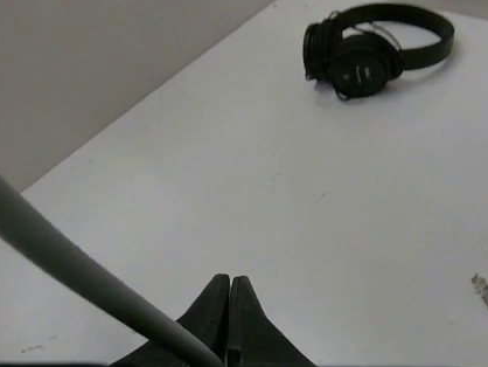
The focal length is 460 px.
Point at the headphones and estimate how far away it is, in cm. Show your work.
Location: (358, 62)
Opposite edges: (306, 68), (450, 23)
Span in pixels = √((450 − 306)² + (68 − 23)²) = 151 px
True span ≈ 17.4 cm
Depth = focal length × true span / span in pixels = 460 × 17.4 / 151 = 53.0 cm
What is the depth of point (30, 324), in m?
0.486
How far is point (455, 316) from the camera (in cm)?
34.6
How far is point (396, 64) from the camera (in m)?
0.493
